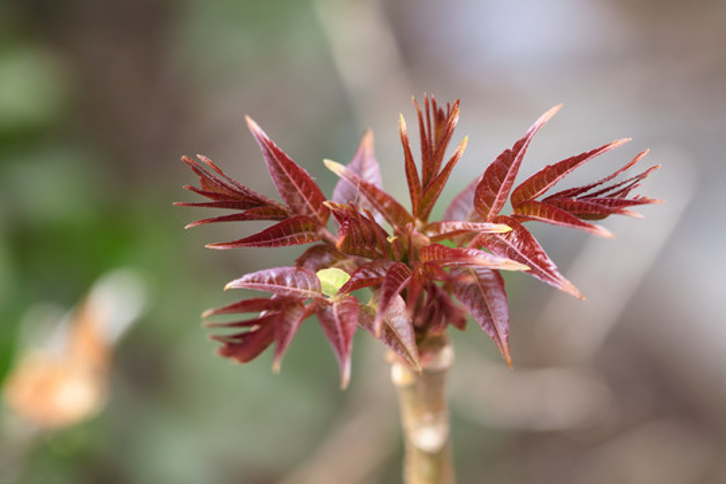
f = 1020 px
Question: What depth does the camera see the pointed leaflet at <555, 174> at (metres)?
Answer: 0.186 metres

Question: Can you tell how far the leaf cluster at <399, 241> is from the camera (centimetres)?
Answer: 19.1 centimetres

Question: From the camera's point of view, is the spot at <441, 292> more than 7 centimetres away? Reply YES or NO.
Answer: YES

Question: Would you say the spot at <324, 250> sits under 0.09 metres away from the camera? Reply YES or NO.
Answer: NO

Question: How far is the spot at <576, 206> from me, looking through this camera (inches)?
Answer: 7.3 inches

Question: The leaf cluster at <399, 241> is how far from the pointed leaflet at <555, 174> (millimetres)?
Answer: 31 millimetres

